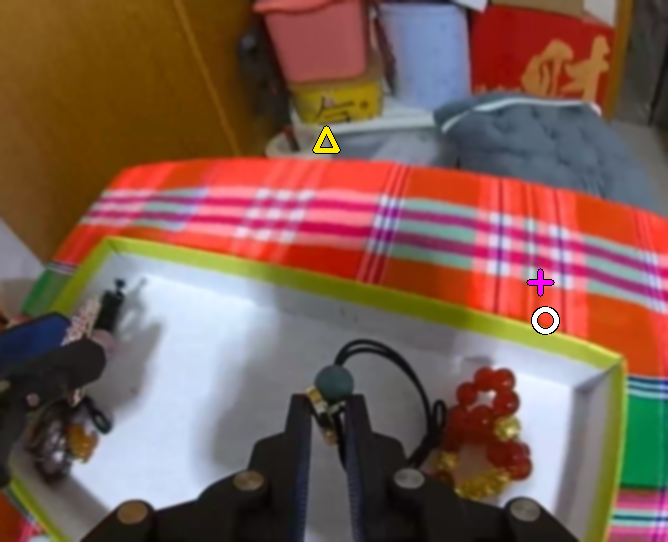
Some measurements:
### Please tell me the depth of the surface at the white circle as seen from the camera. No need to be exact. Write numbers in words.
six inches

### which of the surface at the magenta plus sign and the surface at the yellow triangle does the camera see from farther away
the surface at the yellow triangle

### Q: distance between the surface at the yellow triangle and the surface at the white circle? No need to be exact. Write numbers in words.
twenty-seven inches

